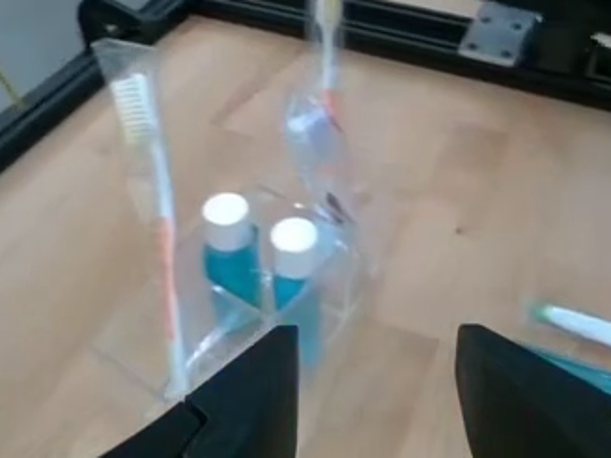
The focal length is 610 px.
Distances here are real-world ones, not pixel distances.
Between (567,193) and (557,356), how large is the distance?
15.2 centimetres

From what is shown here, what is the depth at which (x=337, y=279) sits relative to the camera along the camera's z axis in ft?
1.27

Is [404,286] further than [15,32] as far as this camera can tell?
No

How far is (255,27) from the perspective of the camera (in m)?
0.61

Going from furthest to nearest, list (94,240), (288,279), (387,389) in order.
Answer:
(94,240) → (387,389) → (288,279)

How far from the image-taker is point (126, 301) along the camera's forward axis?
379mm

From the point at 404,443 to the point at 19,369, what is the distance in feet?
0.72

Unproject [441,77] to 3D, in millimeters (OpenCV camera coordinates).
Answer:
(124, -137, 548)

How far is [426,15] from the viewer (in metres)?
0.59

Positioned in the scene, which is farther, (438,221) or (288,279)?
(438,221)

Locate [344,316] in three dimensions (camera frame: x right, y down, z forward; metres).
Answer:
(0.024, 0.054, 0.369)

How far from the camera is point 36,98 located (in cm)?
49.7

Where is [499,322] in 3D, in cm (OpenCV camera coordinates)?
(11.8, 5.7, 36.4)

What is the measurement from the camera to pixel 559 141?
48.5 cm

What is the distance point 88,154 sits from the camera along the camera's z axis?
18.82 inches

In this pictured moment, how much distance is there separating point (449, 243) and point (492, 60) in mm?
208

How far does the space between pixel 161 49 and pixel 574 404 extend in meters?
0.57

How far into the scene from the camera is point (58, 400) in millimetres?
332

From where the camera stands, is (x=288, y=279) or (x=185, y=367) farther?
(x=185, y=367)

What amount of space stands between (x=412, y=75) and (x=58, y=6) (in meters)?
2.28

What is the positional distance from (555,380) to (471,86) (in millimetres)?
495

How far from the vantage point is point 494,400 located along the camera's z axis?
87 mm

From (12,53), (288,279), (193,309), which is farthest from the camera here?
(12,53)
